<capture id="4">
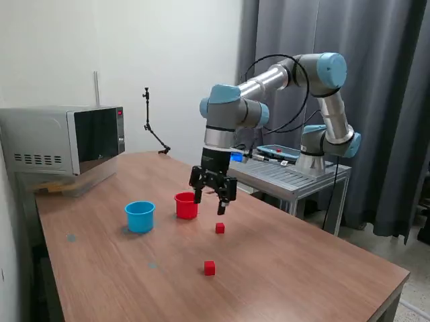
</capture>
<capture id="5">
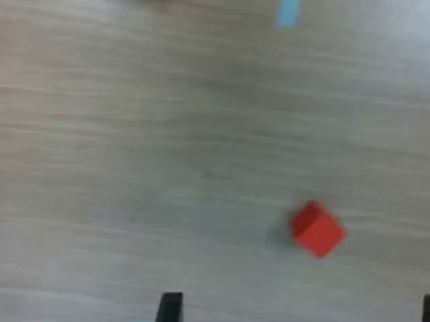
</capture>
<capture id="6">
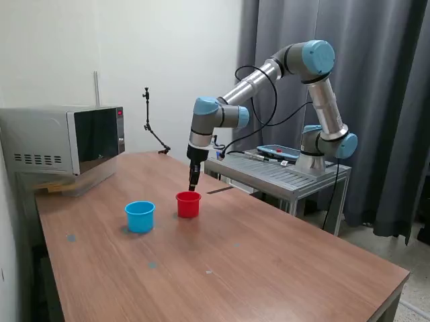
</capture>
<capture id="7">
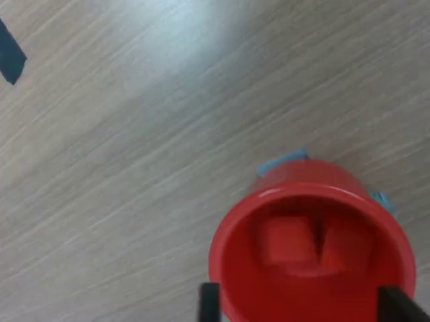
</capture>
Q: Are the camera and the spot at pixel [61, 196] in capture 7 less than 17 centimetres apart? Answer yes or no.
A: No.
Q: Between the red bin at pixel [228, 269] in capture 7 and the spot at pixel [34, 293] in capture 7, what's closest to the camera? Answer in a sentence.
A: The red bin at pixel [228, 269] in capture 7 is nearer.
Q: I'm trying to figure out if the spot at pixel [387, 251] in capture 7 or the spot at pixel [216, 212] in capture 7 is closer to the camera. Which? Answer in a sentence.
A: The closer one is the spot at pixel [387, 251] in capture 7.
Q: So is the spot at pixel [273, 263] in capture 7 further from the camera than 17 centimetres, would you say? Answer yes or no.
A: Yes.
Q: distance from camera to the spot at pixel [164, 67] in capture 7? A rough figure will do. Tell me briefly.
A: 26 centimetres from the camera.
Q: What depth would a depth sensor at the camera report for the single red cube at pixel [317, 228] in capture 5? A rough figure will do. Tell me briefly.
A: Depth: 28 centimetres.
